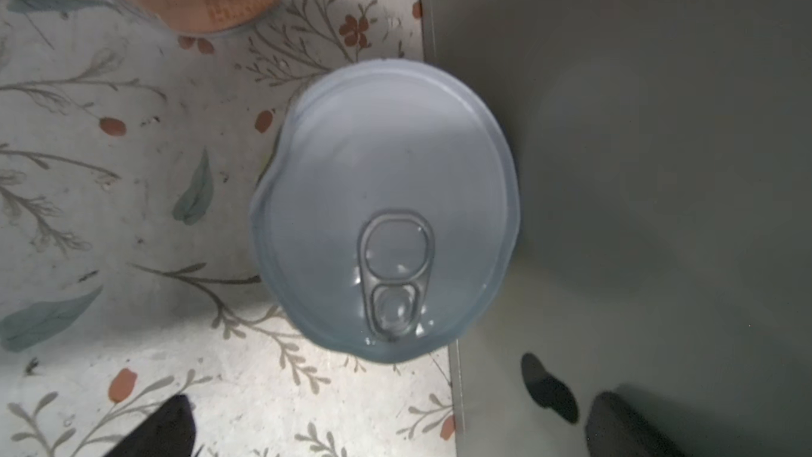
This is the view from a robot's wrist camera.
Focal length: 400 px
Need depth of the pale-lidded can at 384,203 from the camera. I need it in cm. Tell me briefly. -> Roughly 10.7 centimeters from the viewpoint.
Which horizontal and vertical shift centers the end effector on the pale-lidded can at 384,203 in cm? Answer in a sentence. -> Move 0.0 centimeters to the left and 3.6 centimeters up.
